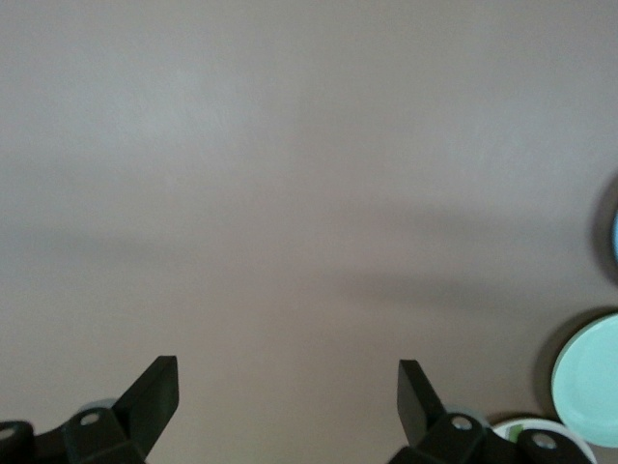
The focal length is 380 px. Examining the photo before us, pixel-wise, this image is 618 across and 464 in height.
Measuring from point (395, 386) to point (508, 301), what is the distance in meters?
0.19

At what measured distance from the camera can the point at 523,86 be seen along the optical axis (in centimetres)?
44.1

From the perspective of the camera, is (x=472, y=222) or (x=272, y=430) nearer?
(x=472, y=222)

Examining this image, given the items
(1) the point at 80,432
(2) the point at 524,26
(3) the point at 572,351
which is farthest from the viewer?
(3) the point at 572,351

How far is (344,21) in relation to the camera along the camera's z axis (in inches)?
16.79

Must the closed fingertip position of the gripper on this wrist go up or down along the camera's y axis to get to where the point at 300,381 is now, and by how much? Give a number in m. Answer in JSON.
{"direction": "down", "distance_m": 0.138}

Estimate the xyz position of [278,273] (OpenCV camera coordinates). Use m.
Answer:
(-0.043, 0.048, 0.485)

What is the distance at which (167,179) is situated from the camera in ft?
1.51

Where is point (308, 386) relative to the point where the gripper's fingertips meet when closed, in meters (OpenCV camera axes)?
(0.005, 0.145, 0.353)

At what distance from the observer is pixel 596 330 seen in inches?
19.20

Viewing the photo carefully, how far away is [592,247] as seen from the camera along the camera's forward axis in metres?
0.48

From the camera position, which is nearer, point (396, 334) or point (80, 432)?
point (80, 432)

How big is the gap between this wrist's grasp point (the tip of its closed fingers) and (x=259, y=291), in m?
0.33

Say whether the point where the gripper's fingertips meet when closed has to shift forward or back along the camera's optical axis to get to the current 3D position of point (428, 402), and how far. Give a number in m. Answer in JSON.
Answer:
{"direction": "back", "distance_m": 0.048}

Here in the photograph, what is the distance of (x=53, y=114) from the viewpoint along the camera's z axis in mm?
446

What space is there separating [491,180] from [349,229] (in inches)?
7.32

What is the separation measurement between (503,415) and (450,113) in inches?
16.63

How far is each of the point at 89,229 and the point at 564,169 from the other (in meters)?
0.60

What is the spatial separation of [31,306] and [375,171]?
48.5 centimetres

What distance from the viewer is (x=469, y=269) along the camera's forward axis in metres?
0.48

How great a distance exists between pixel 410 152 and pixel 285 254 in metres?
0.20

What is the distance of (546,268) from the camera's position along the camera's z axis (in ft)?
1.59

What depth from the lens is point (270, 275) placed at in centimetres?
48.6

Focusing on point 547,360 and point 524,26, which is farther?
point 547,360

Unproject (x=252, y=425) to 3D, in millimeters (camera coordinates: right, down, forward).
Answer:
(-85, 269, 529)

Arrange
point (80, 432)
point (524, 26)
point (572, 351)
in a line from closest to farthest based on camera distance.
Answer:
1. point (80, 432)
2. point (524, 26)
3. point (572, 351)

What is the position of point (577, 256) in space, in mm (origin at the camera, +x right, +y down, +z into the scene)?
(345, 27, 482)
